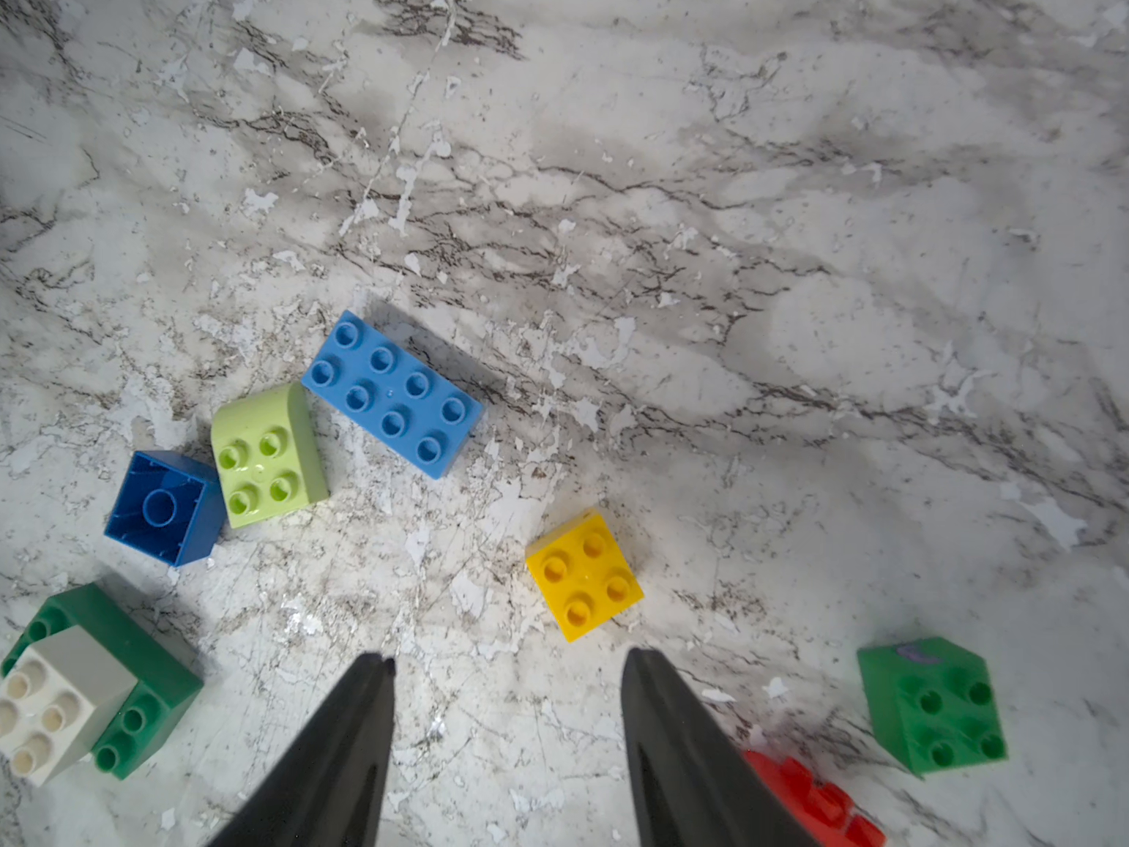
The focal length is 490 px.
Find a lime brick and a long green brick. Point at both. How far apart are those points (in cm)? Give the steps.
Lime brick: at (265, 439), depth ≈ 18.5 cm
Long green brick: at (162, 695), depth ≈ 18.6 cm
Gap across the image ≈ 9.8 cm
Depth gap = 18.6 − 18.5 = 0.1 cm
Distance = √(gap across the image² + depth gap²) = √(9.8² + 0.1²) = 9.8 cm
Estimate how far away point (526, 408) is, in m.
0.201
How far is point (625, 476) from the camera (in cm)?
19.8
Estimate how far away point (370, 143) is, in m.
0.212
